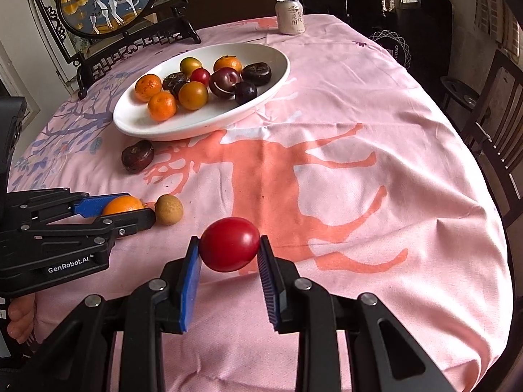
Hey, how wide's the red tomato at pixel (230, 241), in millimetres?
32 millimetres.
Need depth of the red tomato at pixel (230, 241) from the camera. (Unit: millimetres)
105 millimetres.
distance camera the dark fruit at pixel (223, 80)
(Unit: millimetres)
243 millimetres.
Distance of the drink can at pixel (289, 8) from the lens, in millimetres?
366 millimetres.
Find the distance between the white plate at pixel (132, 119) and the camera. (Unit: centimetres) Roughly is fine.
28 centimetres.
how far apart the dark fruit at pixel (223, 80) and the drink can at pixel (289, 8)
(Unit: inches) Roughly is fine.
13 inches.
